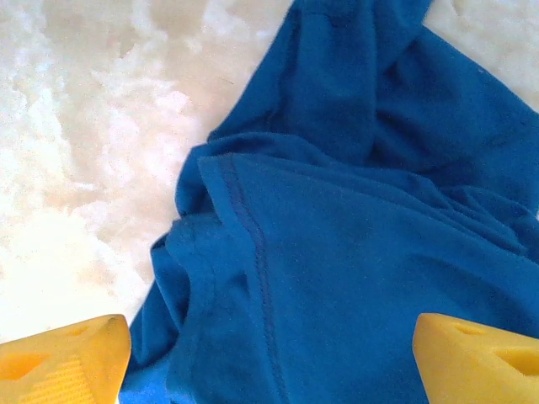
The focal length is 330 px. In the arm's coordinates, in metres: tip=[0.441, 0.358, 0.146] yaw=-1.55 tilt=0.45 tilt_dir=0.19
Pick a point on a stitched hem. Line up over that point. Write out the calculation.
Stitched hem: at (253, 253)
Spot straight below the gripper: (280, 287)
Offset right in the image ~ -0.013 m
Offset up in the image ~ 0.012 m
Image right, in the arm's axes = (cos(yaw), sin(yaw)) = (cos(-1.55), sin(-1.55)) = (0.021, -1.000)
Image up, in the arm's axes = (-sin(yaw), cos(yaw)) = (1.000, 0.021)
Move = offset right * image right + offset up * image up = -0.013 * (0.021, -1.000) + 0.012 * (1.000, 0.021) = (0.012, 0.013) m
New position = tip + move = (0.441, 0.358) + (0.012, 0.013) = (0.453, 0.371) m
Distance to move = sqrt(0.012**2 + 0.013**2) = 0.018 m
Lined up to begin with (within 0.02 m)? 0.018 < 0.02, so yes
